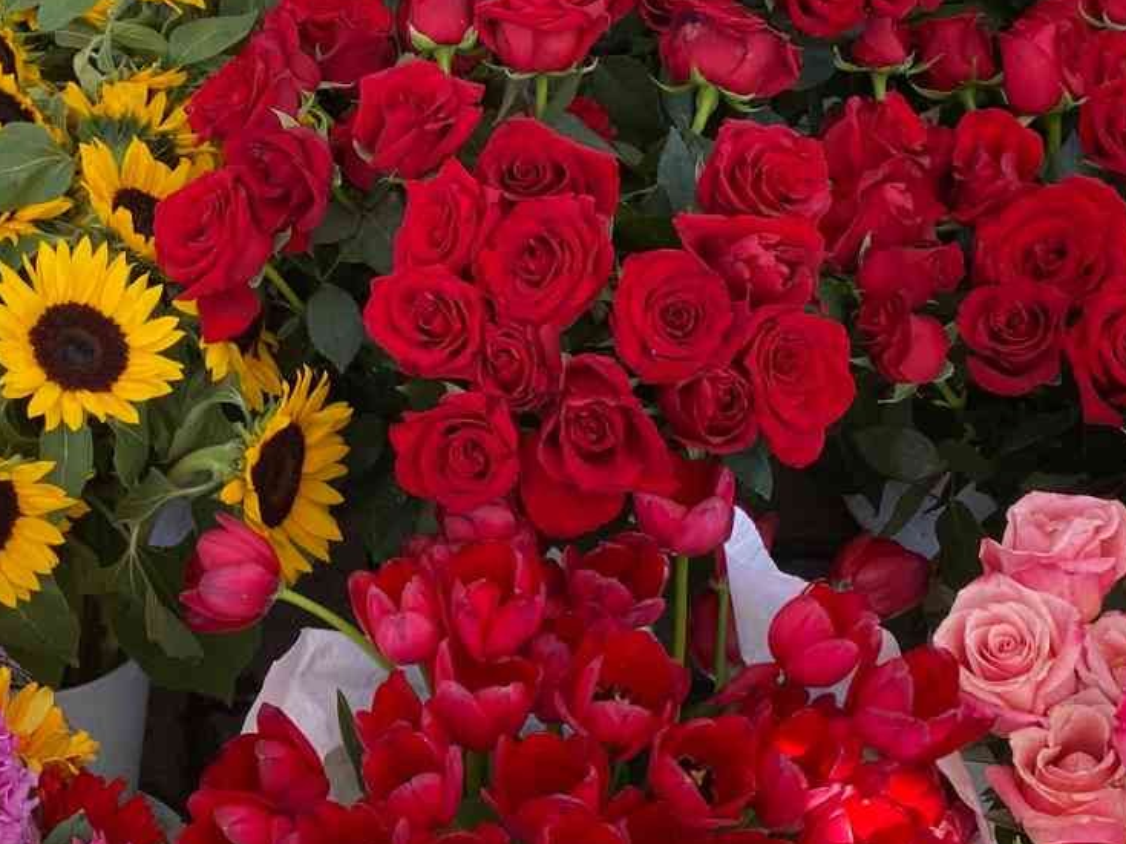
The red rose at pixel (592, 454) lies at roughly 36.8 inches from the camera.
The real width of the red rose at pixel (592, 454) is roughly 2.3 inches.
